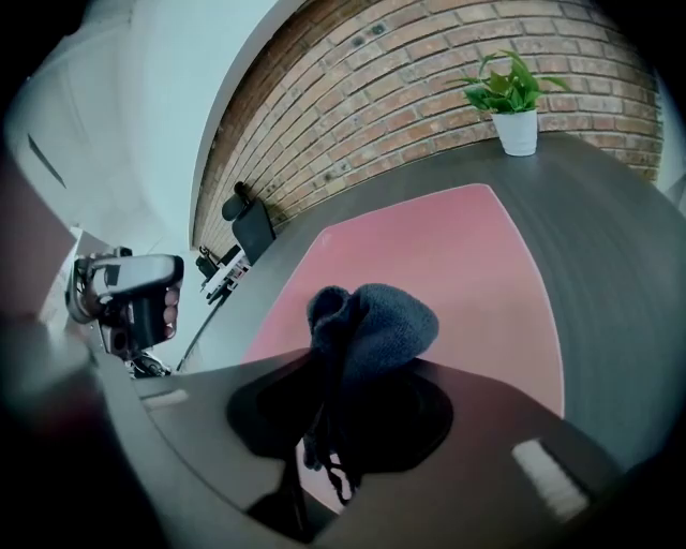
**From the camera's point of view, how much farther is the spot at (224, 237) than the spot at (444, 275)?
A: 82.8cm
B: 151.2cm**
B

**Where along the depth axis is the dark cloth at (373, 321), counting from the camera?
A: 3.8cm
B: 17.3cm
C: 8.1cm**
C

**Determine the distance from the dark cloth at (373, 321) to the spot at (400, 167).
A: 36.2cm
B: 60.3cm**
B

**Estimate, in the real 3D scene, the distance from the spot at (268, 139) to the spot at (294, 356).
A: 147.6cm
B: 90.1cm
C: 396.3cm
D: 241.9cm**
B

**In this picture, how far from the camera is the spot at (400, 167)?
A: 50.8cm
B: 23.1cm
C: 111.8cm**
A

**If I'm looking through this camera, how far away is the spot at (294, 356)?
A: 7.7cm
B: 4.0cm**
A

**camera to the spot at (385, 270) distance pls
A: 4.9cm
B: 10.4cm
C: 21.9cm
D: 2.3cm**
C

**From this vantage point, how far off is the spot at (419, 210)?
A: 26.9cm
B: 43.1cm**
A

